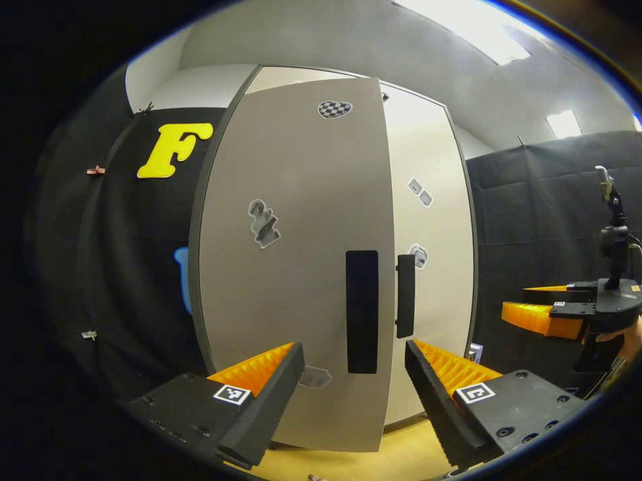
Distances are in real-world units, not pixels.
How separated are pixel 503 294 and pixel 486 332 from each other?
270 millimetres

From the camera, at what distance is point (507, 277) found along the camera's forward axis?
31.03 inches

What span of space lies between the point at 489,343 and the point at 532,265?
556 millimetres

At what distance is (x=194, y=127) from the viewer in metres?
0.683

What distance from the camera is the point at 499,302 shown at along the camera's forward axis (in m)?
0.803

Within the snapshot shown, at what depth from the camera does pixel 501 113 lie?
1213 millimetres

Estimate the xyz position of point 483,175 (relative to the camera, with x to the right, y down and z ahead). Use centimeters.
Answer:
(95.2, -46.2, 95.5)

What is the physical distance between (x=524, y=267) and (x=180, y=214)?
5.057 ft

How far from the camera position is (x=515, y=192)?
2.495 feet

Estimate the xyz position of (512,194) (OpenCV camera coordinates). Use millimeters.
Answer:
(1014, -302, 781)

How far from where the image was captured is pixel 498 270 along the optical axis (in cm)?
84.6

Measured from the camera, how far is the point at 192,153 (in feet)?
2.223

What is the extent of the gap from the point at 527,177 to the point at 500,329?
0.963 meters

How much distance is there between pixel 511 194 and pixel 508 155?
0.274 meters

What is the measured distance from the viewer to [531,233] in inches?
26.56

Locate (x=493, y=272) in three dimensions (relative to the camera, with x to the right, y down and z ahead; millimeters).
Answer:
(927, 196, 875)

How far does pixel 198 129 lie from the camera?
2.268 feet
